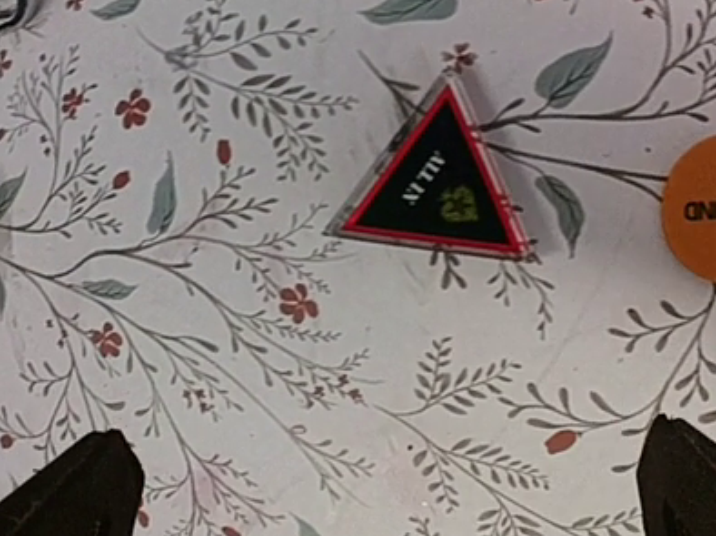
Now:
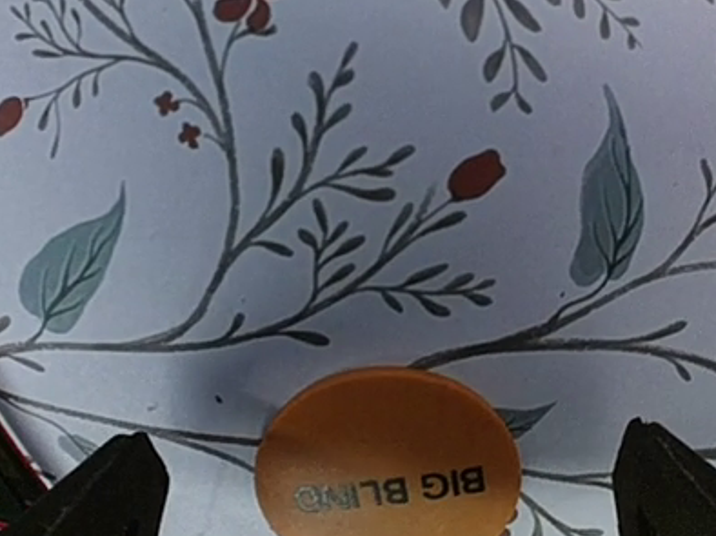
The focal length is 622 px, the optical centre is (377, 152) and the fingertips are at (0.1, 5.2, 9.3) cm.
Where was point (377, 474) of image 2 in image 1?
out of view
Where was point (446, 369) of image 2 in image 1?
out of view
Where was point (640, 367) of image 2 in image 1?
out of view
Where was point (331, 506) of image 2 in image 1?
[703, 217]
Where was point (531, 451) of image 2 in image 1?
out of view
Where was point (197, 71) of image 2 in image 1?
out of view
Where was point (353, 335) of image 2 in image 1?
out of view
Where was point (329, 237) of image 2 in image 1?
[711, 66]
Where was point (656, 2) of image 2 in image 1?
out of view
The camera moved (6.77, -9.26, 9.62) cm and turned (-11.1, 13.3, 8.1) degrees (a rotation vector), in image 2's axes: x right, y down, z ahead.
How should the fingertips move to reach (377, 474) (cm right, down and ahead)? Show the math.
Same point in image 1: out of view, so can't triangulate
Depth ~ 10.1 cm
Right of the camera ~ 0.0 cm
Down from the camera ~ 5.8 cm
From the fingertips = (right, down, depth) - fingertips = (0.0, 5.8, 10.1) - (0.1, 5.2, 9.3) = (-0.1, 0.6, 0.8) cm
Between the fingers? yes
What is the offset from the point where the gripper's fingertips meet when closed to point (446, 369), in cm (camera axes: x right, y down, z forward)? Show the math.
Same point in image 1: out of view, so can't triangulate
Depth ~ 10.2 cm
Right of the camera ~ 1.2 cm
Down from the camera ~ 3.7 cm
From the fingertips = (right, down, depth) - fingertips = (1.2, 3.7, 10.2) - (0.1, 5.2, 9.3) = (1.1, -1.5, 0.9) cm
Between the fingers? maybe
